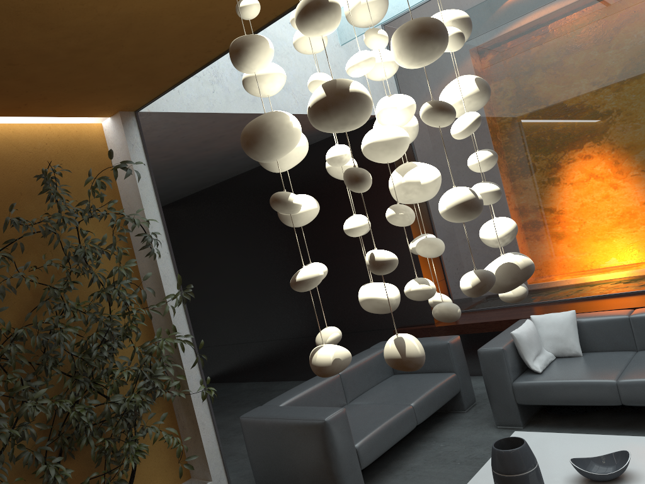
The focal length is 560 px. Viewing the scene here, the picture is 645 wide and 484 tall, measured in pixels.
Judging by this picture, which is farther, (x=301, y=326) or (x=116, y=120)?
(x=301, y=326)

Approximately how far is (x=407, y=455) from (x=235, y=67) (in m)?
3.80

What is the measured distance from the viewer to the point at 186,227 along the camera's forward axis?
29.0 feet

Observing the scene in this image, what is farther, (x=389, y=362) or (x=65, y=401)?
(x=65, y=401)

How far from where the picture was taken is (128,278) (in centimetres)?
359

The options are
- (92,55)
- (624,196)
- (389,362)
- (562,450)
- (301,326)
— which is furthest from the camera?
(301,326)

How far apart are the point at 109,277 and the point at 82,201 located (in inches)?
19.7

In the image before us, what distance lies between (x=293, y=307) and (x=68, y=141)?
4335mm

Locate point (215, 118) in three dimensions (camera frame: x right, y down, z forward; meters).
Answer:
(-0.89, -1.02, 4.61)

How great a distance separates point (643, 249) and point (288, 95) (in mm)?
3576

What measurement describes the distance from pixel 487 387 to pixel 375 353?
1.16 m

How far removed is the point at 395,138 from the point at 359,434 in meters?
3.12

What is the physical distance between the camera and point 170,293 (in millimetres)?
3835

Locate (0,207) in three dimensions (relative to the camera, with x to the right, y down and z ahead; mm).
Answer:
(-1946, -211, 3373)

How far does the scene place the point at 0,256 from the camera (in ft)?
10.4

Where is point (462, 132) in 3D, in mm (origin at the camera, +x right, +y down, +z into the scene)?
(346, -271, 1384)

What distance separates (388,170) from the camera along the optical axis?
246 inches

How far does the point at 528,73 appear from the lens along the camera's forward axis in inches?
220

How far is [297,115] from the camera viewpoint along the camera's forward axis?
17.1 ft

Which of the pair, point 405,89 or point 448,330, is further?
point 405,89

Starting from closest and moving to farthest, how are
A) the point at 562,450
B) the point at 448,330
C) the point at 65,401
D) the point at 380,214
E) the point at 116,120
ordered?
the point at 65,401
the point at 562,450
the point at 116,120
the point at 448,330
the point at 380,214

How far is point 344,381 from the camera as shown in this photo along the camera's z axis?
4.89m

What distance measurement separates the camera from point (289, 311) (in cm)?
765
